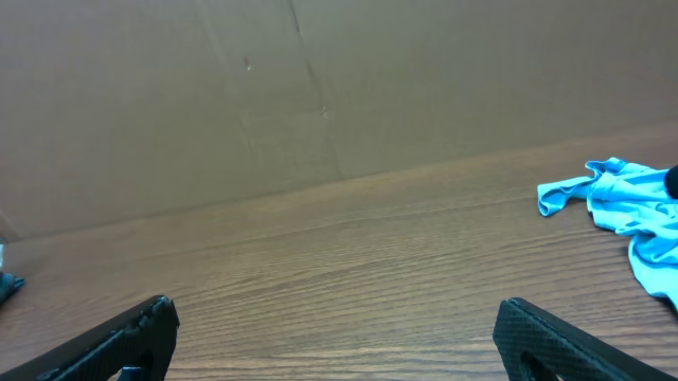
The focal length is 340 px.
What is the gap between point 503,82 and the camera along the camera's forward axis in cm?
53.5

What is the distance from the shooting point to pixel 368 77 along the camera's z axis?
556 mm

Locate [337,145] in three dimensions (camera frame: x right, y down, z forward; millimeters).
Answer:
(3, -78, 615)

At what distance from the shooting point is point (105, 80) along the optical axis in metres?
0.609

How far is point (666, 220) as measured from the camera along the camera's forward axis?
12.06 inches

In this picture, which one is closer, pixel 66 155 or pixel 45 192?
pixel 66 155

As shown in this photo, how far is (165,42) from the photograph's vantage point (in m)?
0.565

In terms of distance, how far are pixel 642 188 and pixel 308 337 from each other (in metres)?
0.369

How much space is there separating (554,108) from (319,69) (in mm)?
382

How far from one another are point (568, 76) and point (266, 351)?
569mm

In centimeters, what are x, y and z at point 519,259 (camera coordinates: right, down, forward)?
(18.8, 7.3, 35.0)

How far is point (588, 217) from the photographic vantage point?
14.90 inches

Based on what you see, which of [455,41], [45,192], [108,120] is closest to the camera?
[455,41]

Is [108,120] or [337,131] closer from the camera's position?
[337,131]

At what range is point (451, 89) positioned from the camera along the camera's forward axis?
54.9 cm

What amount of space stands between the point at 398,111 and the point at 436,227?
226mm

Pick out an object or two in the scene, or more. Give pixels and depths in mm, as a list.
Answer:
- blue tee (625, 206): 351 mm

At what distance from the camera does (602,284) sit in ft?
0.978
